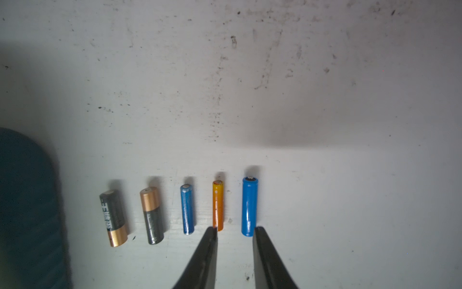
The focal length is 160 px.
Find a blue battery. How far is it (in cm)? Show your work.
Position in the image: (249, 182)
Edges: (248, 236), (250, 176)
Span in the image = sqrt((250 - 248)^2 + (236 - 176)^2) = 60 px
True span: about 5.2 cm
Distance from the camera = focal length * true span / span in the image = 160 * 5.2 / 60 = 13.9 cm
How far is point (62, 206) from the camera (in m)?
0.161
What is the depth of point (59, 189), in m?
0.158
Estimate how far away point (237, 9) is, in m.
0.130
